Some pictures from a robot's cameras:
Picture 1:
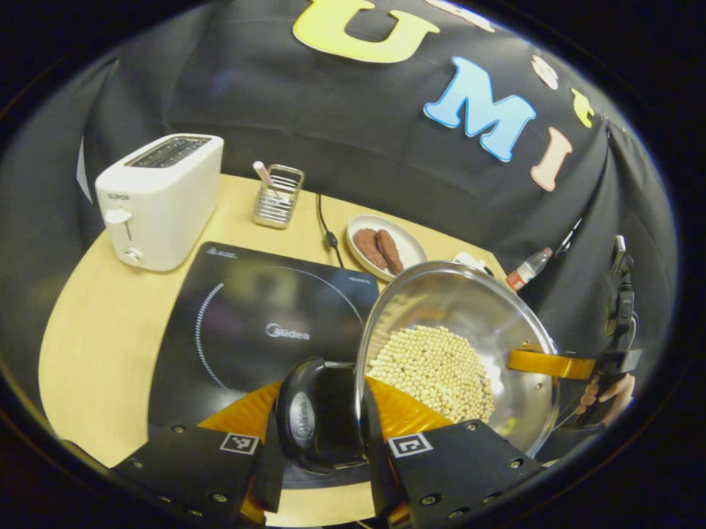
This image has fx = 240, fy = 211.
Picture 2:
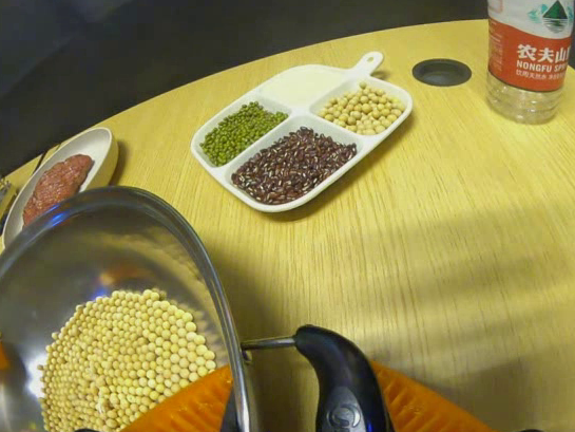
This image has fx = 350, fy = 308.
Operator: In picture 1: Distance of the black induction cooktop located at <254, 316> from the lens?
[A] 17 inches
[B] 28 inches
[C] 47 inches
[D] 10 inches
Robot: [D] 10 inches
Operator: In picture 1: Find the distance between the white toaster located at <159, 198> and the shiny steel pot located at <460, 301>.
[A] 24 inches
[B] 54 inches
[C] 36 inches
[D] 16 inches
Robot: [D] 16 inches
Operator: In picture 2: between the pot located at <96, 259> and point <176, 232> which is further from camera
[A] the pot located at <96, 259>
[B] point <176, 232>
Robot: [A] the pot located at <96, 259>
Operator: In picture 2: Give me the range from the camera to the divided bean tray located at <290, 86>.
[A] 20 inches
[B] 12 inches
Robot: [B] 12 inches
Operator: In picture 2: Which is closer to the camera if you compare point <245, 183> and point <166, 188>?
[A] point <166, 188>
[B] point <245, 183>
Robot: [B] point <245, 183>
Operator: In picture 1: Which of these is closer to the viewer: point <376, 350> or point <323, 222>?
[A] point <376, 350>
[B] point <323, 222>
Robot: [A] point <376, 350>
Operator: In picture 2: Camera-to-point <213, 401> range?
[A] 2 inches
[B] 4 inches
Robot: [B] 4 inches
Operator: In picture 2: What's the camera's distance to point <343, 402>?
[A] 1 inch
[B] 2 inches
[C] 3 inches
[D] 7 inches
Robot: [C] 3 inches
